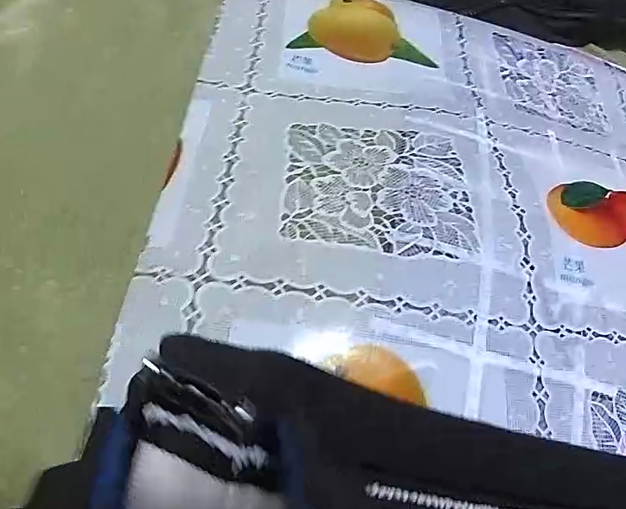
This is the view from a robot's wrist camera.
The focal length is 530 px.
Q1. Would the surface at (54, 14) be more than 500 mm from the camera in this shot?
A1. no

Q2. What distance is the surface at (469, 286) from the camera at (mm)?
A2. 191 mm

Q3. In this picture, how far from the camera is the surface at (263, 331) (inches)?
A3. 6.5 in

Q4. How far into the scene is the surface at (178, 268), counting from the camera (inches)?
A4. 7.0 in

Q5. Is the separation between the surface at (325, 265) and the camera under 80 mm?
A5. no

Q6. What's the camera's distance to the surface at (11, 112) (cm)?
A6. 21.9 cm

